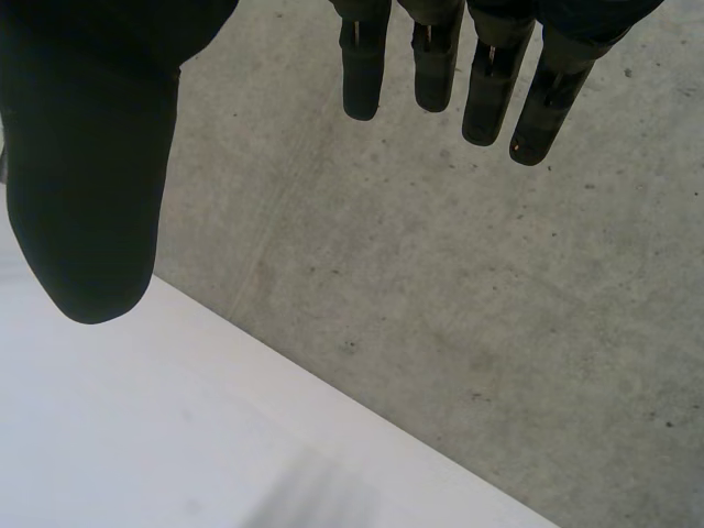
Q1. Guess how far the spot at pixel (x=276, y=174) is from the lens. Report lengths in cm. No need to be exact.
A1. Approx. 70 centimeters.

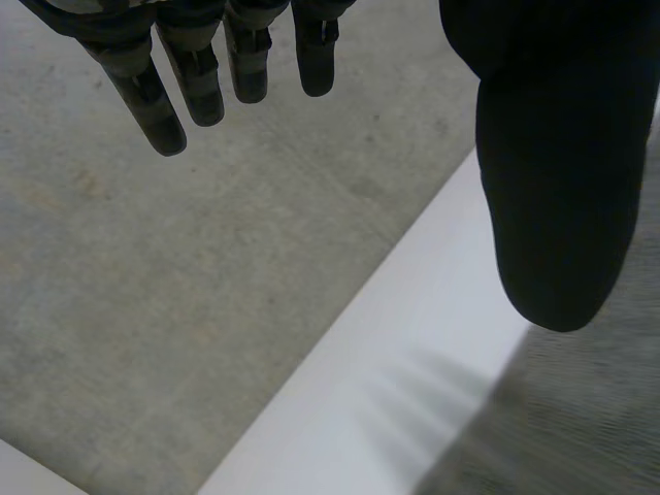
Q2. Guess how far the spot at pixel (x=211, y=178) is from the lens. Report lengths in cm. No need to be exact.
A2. Approx. 60 centimeters.

